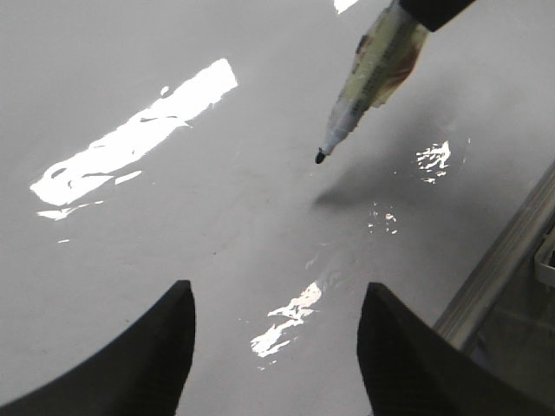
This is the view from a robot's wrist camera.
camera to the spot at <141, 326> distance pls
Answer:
86 millimetres
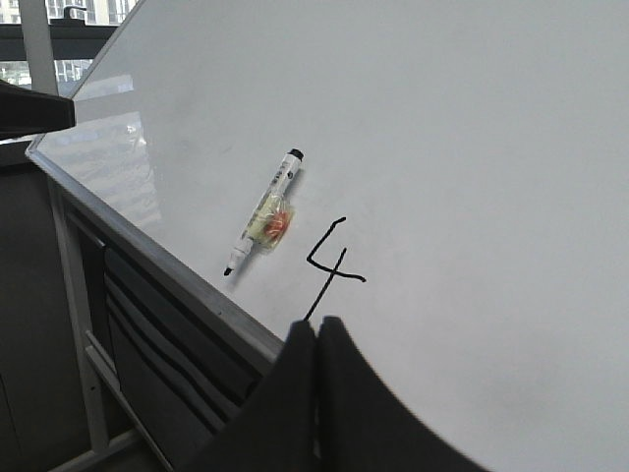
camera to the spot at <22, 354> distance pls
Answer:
964 millimetres
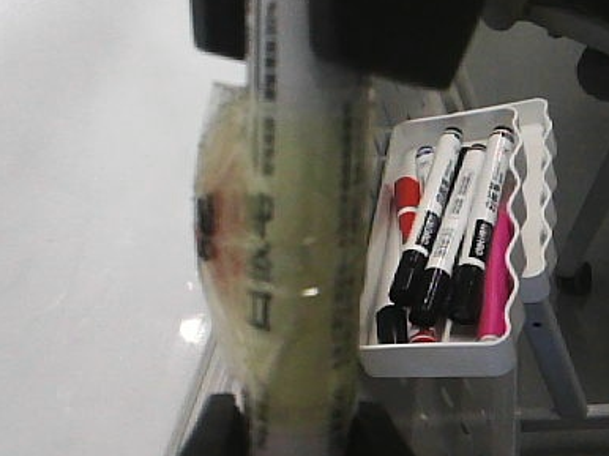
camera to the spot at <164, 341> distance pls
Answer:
224 millimetres
